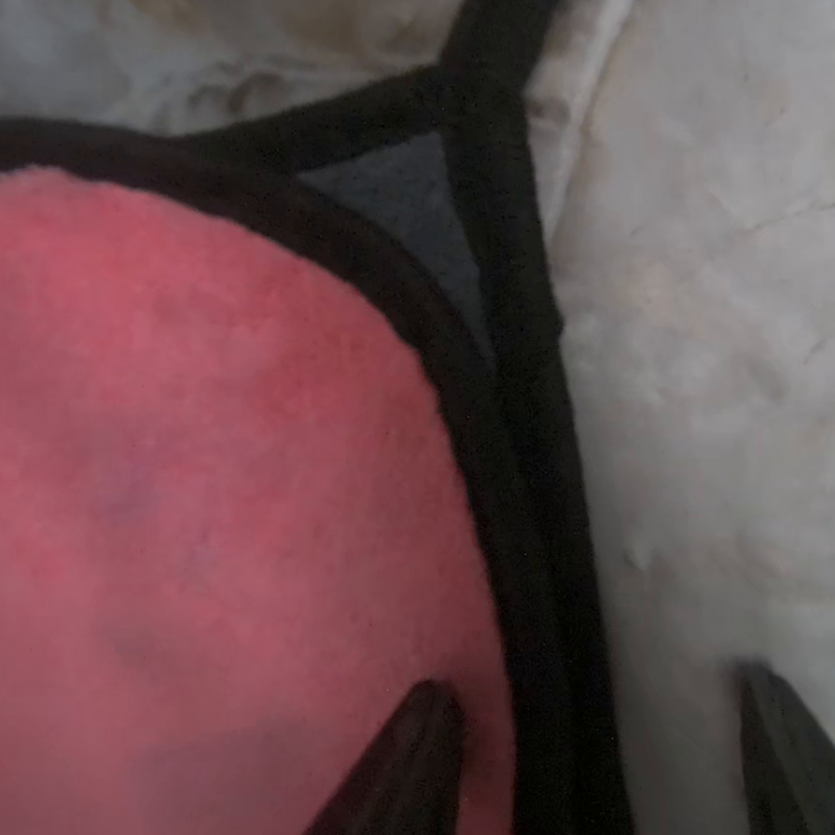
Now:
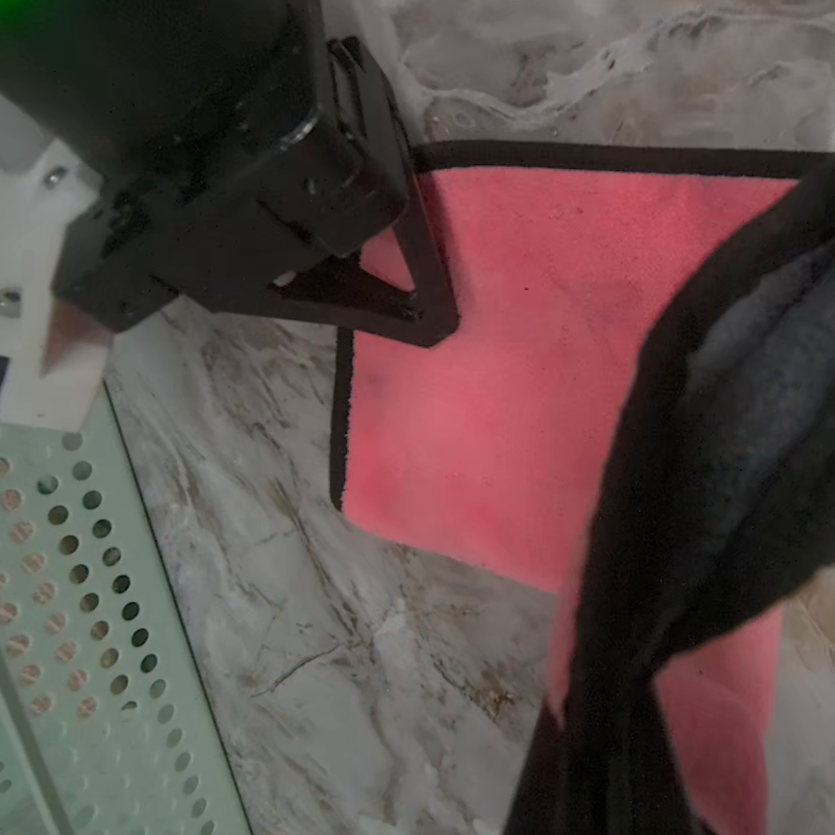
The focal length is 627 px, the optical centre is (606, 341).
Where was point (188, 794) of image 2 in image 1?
out of view
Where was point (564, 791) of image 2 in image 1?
on the gripper
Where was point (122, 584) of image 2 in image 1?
out of view
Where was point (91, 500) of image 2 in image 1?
out of view
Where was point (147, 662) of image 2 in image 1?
out of view
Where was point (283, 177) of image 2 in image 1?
out of view
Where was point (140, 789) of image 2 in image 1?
out of view
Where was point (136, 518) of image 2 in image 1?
out of view
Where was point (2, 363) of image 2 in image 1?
out of view
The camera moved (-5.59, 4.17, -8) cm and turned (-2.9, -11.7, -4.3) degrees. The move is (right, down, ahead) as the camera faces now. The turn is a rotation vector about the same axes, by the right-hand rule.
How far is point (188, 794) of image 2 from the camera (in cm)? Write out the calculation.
Match in image 1: out of view, so can't triangulate
Estimated depth ~ 33.5 cm
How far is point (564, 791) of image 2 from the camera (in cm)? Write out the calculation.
Match in image 1: it moves with the camera, so can't triangulate
Estimated depth ~ 6.9 cm
